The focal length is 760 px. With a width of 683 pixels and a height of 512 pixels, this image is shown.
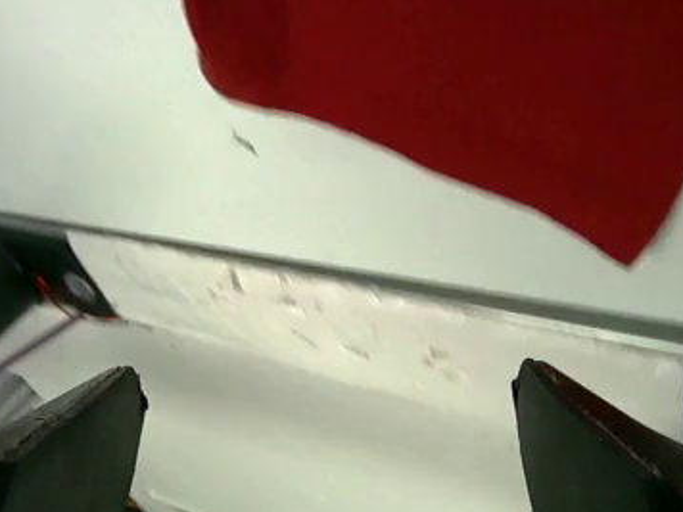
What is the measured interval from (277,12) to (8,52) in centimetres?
20.0

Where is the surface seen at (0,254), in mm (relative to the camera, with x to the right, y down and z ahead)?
(-260, -1, 583)

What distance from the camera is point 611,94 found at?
8.72 inches

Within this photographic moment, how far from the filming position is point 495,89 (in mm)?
242

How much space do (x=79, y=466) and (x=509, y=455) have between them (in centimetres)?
33.3

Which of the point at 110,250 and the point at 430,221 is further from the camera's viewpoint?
the point at 110,250

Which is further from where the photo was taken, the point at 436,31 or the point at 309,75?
the point at 309,75

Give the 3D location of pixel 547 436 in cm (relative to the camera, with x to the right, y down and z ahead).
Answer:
(3.5, 3.0, 12.5)

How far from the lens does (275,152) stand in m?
0.334

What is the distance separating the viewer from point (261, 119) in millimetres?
324

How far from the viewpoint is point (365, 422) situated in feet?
1.587

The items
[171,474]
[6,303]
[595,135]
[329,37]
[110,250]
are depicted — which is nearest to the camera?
[595,135]

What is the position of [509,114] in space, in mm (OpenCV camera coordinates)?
(54, -46, 246)

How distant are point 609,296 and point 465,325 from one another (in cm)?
7.4

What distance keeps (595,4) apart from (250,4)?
0.409ft

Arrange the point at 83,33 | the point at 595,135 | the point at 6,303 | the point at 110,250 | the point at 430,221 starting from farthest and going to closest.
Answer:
the point at 6,303 → the point at 110,250 → the point at 83,33 → the point at 430,221 → the point at 595,135

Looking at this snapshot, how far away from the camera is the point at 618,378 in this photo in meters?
0.307

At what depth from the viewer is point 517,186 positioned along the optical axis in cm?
26.6

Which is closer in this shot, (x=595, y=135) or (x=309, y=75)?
(x=595, y=135)

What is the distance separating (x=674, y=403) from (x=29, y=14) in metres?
0.336

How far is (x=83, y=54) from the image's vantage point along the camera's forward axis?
363mm

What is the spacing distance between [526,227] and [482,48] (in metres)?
0.075

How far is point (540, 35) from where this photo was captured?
0.724ft
